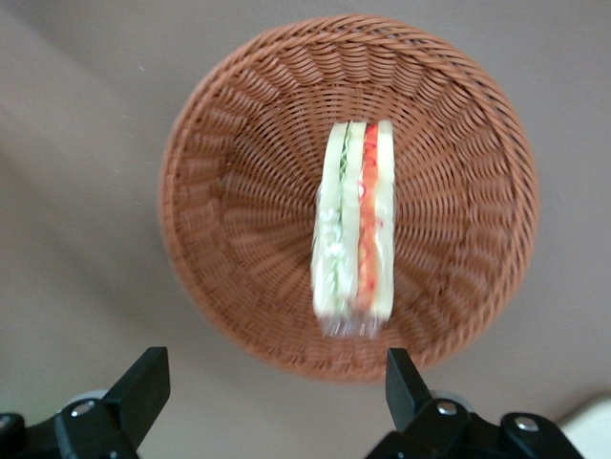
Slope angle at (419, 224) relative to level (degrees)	5
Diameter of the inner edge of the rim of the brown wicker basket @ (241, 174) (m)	0.274
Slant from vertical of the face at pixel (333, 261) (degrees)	53
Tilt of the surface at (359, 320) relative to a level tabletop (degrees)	13
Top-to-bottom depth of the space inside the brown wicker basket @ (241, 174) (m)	0.045
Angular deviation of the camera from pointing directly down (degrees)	19
